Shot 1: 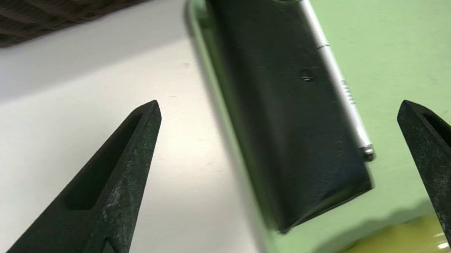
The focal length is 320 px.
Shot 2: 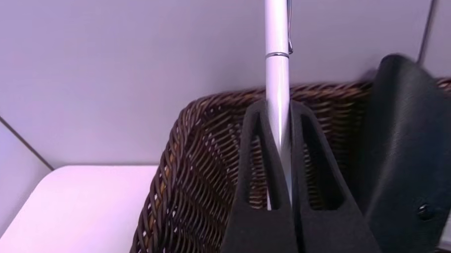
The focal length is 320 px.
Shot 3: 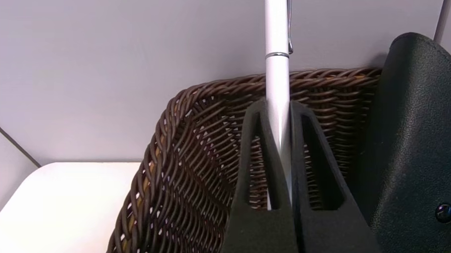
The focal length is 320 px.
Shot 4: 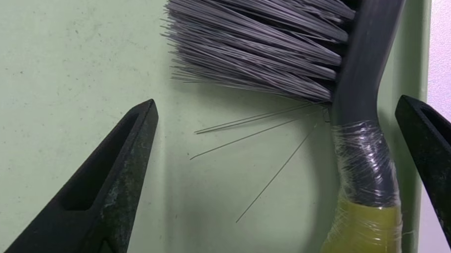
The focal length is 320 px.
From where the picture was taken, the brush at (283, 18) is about 10.6cm away.
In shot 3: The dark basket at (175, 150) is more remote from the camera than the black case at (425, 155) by 5.2cm.
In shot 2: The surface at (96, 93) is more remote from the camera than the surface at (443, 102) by 10.7cm.
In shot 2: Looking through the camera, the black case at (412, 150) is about 18.6cm away.
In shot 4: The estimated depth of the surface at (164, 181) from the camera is 14.5cm.
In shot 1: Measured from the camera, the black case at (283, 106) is 19.9cm away.
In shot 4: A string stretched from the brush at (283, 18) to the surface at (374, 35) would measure 3.0cm.
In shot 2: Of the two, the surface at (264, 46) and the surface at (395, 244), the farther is the surface at (264, 46).
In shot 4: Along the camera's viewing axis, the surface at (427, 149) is 9.5cm out.
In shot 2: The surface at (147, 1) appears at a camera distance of 21.9cm.
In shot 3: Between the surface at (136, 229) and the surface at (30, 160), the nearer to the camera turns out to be the surface at (136, 229).
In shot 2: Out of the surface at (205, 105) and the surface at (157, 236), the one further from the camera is the surface at (205, 105).
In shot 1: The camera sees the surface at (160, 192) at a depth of 23.3cm.
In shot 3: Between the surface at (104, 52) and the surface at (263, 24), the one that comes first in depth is the surface at (263, 24).
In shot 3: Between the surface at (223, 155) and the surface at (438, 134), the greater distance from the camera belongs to the surface at (223, 155).
